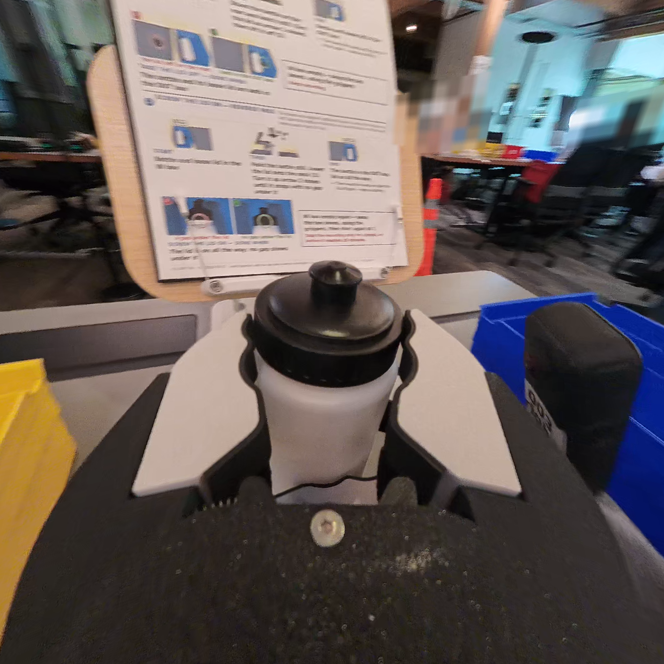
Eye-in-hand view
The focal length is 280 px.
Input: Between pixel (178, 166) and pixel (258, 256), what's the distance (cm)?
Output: 10.9
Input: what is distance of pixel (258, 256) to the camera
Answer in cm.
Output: 30.1
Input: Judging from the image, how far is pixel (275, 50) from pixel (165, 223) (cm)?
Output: 21.4
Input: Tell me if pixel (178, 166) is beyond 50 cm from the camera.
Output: Nope
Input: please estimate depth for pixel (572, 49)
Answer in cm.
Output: 486.4
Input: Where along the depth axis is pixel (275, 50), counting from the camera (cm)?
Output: 29.3
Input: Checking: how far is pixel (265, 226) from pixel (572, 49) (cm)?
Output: 780.6
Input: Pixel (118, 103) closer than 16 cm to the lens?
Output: Nope
